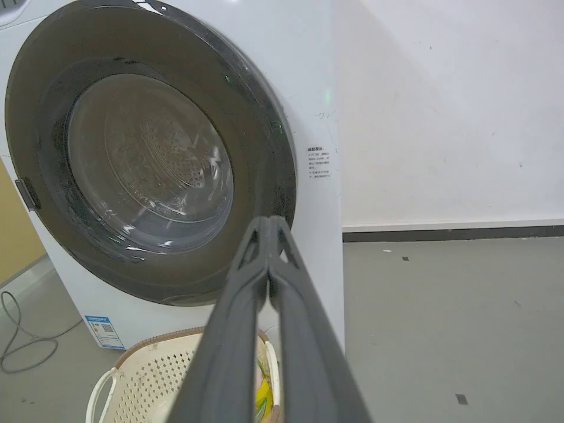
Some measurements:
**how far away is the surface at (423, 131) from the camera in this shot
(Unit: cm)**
Around 87.1cm.

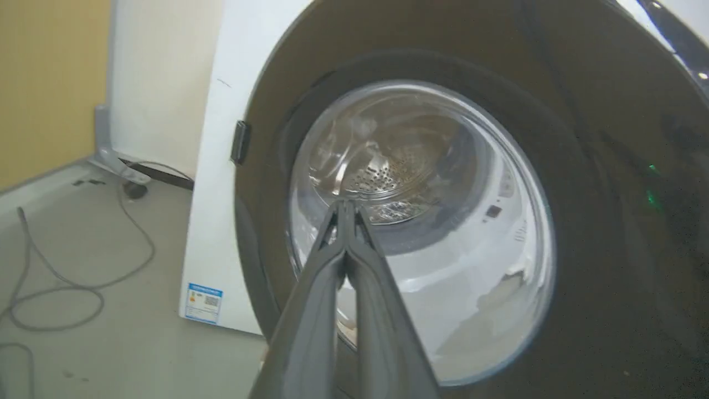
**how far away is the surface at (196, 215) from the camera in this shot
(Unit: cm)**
Around 47.1cm.

